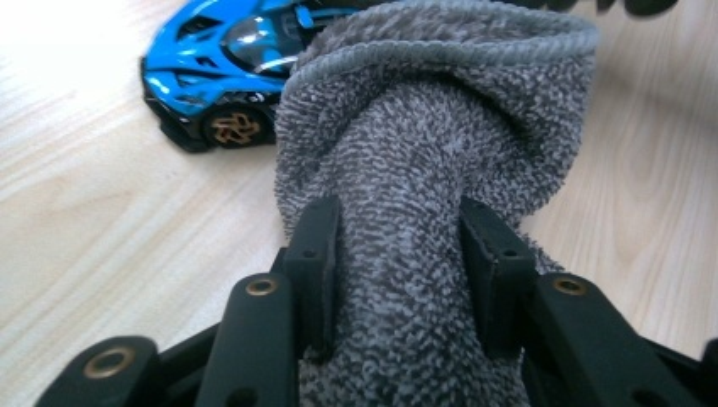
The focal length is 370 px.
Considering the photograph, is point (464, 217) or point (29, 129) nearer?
point (464, 217)

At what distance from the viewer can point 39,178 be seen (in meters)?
0.126

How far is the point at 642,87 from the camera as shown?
22.1 cm

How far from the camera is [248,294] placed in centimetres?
6.3

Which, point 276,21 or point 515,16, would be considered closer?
point 515,16

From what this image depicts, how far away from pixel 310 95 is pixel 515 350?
7.4cm

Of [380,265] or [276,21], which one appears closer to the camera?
[380,265]

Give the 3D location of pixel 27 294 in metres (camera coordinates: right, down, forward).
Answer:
(-0.098, 0.027, 0.108)

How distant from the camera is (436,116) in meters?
0.087

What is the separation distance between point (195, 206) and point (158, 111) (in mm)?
41

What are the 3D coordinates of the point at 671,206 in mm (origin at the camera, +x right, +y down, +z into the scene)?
(149, 1, 174)

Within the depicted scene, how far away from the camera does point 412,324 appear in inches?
2.39

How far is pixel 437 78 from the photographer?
0.293 feet

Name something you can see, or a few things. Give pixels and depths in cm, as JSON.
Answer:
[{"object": "grey cloth", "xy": [424, 153], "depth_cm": 8.4}]

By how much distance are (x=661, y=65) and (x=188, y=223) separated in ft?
0.972

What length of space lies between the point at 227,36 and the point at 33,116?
0.079m

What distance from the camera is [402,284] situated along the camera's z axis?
65mm

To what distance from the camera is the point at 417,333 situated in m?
0.060
